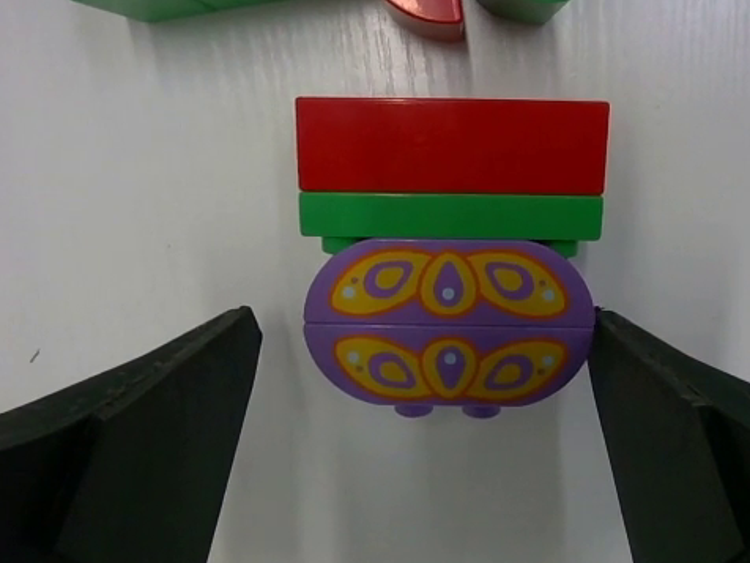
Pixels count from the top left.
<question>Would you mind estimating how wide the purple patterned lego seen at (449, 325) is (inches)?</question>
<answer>1.4 in</answer>
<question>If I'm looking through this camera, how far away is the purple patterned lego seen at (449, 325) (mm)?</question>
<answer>126 mm</answer>
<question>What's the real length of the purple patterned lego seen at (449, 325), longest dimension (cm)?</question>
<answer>6.0 cm</answer>
